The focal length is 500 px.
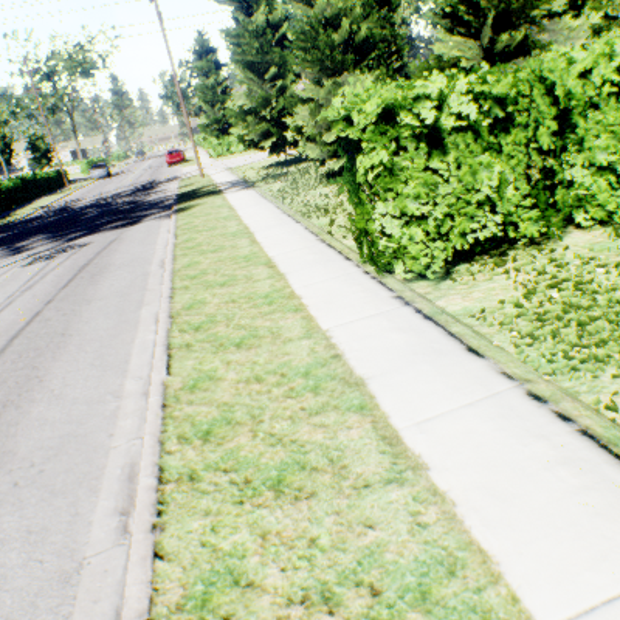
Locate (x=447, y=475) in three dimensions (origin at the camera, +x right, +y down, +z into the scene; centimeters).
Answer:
(97, 113, 361)

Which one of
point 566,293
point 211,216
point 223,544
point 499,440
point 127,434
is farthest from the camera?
point 211,216

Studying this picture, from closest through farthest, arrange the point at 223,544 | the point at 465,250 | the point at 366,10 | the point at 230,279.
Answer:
the point at 223,544 < the point at 465,250 < the point at 230,279 < the point at 366,10

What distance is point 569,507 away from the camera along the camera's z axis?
3.14 meters

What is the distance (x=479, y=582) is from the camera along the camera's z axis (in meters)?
2.85

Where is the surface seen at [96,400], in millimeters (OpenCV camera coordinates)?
(-2470, 1008, 6022)

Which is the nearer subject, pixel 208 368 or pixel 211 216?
pixel 208 368

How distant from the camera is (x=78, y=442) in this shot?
17.3ft

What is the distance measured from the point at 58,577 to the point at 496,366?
3.84m

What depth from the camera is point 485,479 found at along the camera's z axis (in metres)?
3.49

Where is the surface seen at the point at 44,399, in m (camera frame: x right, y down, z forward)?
(-3.24, 1.04, 6.35)

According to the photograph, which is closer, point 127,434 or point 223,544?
point 223,544

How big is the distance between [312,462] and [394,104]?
14.9 feet

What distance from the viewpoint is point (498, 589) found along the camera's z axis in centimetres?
279

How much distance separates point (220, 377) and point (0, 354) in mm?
4653

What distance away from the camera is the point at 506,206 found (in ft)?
22.4

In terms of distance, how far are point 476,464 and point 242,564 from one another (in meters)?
1.71

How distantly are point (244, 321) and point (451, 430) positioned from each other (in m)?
3.69

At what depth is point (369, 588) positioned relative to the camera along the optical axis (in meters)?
2.97

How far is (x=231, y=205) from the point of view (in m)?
17.0

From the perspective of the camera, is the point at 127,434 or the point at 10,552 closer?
the point at 10,552

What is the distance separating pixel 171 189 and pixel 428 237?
23.3m

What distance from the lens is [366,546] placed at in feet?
10.6
